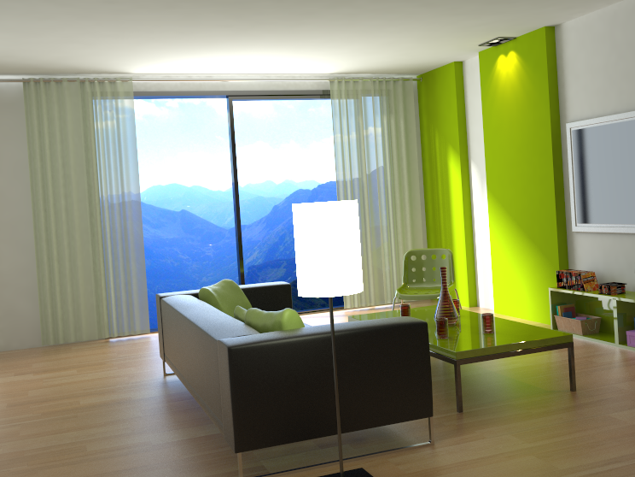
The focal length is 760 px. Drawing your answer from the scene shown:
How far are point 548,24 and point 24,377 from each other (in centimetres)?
522

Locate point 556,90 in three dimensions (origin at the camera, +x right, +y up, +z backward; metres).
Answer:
(2.10, 1.30, -6.51)

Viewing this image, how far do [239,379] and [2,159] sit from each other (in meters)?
4.98

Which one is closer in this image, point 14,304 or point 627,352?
point 627,352

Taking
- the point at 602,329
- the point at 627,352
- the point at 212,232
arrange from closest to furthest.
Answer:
1. the point at 627,352
2. the point at 602,329
3. the point at 212,232

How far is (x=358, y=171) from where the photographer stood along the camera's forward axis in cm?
845

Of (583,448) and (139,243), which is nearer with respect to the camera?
(583,448)

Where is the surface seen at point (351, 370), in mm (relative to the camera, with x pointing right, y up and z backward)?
(161, -624, -3603)

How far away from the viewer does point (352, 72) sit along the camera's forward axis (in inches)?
326

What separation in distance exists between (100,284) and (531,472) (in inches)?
208

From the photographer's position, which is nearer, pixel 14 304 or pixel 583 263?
pixel 583 263

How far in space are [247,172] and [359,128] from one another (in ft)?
20.4

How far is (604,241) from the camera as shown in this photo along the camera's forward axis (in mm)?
6117

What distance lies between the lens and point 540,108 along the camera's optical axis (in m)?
6.61

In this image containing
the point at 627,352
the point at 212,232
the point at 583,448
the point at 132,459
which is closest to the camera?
the point at 583,448

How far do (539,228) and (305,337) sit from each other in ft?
12.7

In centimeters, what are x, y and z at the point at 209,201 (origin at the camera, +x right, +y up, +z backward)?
(-202, 70, -1429)

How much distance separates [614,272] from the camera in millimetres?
6036

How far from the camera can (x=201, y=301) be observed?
17.0 ft

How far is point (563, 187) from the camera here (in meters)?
6.56

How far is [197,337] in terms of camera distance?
4.18 metres

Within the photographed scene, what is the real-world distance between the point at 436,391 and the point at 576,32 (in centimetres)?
336

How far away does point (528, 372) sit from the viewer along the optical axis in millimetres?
5101
